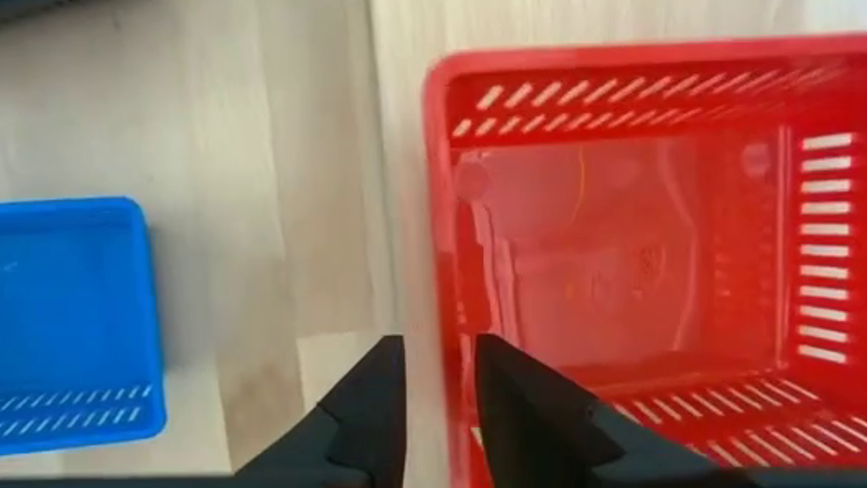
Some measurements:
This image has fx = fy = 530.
The gap from the gripper tips to the red basket at (x=654, y=293) is around 180 mm.
